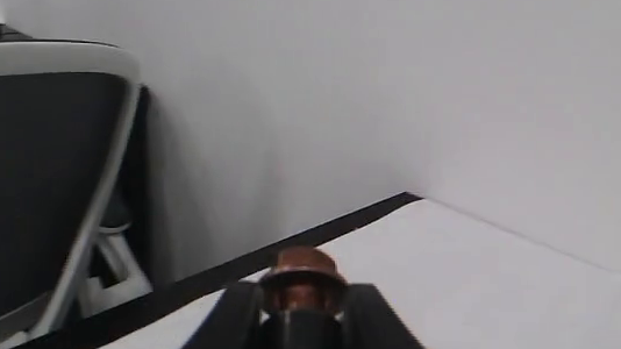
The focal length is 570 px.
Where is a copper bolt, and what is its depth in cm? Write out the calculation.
Location: (306, 280)
Edges: (302, 307), (305, 246)
Span in pixels = √((305 − 302)² + (307 − 246)²) = 61 px
True span ≈ 1.2 cm
Distance from the camera = focal length × true span / span in pixels = 570 × 1.2 / 61 = 11.2 cm
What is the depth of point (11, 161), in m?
0.578
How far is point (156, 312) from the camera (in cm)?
56.6
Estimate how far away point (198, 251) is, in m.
1.286
